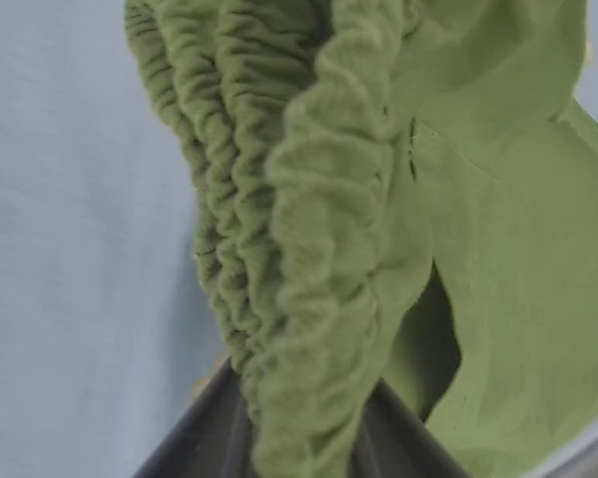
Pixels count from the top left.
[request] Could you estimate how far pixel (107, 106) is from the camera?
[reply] 0.132 meters
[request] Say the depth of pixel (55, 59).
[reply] 0.119 meters
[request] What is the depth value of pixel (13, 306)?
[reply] 0.130 meters
